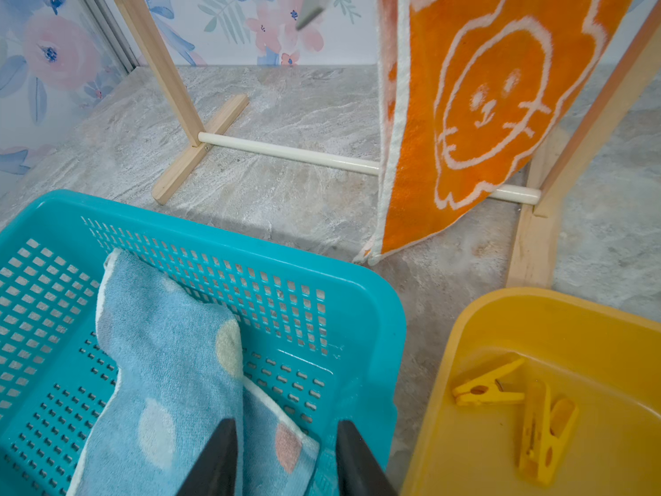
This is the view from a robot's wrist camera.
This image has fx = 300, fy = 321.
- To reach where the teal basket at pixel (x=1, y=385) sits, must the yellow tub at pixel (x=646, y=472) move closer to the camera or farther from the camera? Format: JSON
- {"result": "farther"}
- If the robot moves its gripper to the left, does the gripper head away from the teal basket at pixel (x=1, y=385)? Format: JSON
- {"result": false}
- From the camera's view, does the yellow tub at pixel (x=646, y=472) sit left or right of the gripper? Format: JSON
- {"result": "right"}
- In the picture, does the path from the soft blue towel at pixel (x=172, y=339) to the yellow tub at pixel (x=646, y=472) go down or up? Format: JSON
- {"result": "down"}
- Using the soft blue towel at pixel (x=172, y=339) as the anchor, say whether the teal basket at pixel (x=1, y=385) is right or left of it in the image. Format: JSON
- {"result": "left"}
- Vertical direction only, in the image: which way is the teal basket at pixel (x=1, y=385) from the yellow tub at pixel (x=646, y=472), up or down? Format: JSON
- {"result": "up"}
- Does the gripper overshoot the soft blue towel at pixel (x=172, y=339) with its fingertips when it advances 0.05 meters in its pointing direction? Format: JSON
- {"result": false}
